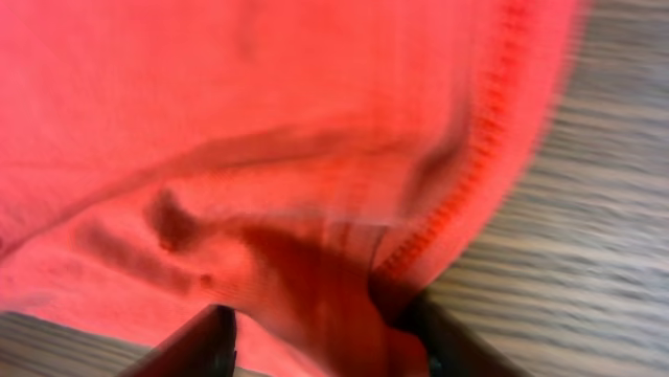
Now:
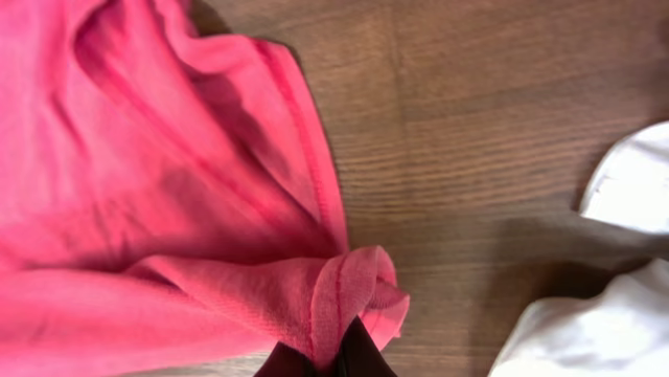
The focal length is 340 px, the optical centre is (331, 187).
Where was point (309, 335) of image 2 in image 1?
on the gripper
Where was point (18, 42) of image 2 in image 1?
out of view
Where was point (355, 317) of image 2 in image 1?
on the gripper
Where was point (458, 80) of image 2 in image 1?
out of view
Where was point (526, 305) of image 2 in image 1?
out of view
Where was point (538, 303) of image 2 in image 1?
out of view
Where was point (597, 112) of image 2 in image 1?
out of view
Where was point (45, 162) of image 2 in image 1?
out of view
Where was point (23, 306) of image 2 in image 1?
out of view
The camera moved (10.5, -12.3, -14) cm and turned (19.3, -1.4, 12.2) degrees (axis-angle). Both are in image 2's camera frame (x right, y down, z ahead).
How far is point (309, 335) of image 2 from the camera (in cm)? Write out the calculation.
In image 1: it moves with the camera, so can't triangulate
Depth by eye: about 6.9 cm
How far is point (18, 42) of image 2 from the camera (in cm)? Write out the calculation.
In image 1: out of view, so can't triangulate
Depth by eye: about 21.3 cm
